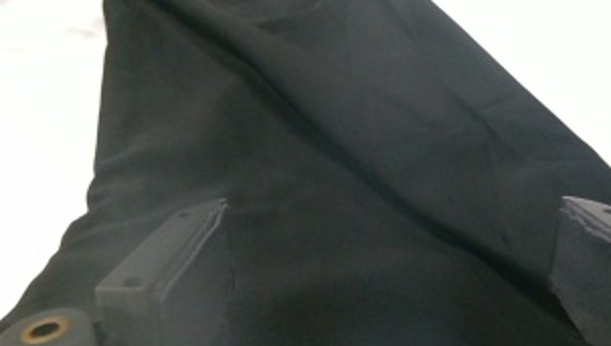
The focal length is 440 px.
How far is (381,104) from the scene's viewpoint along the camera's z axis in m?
0.201

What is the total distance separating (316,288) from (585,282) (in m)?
0.089

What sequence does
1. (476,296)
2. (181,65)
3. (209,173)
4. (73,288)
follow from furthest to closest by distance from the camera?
(181,65) → (209,173) → (73,288) → (476,296)

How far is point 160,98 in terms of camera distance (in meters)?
0.235

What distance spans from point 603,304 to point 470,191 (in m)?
0.089

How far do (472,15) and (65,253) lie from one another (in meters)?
0.221

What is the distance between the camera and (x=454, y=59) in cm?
21.0

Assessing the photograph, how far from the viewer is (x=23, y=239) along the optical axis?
19.6 centimetres

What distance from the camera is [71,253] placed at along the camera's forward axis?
17.6cm

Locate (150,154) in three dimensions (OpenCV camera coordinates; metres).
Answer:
(-0.069, -0.008, 0.207)

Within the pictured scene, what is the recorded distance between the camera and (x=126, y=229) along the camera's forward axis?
0.179 m

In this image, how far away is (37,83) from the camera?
10.72 inches

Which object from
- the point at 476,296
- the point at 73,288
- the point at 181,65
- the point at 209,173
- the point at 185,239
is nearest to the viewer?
the point at 185,239

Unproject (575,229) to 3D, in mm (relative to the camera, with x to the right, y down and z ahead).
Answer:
(55, 11, 84)

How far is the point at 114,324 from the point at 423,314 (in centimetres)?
10.0

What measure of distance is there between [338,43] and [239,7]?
0.075 metres

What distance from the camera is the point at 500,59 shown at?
0.204m

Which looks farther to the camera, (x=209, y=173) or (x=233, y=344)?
(x=209, y=173)

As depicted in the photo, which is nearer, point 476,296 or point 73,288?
point 476,296

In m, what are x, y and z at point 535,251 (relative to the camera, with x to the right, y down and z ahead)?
(0.078, 0.027, 0.141)

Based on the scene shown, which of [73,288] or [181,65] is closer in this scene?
[73,288]

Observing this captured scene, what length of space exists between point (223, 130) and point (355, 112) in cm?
6.1

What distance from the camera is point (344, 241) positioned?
16.1cm
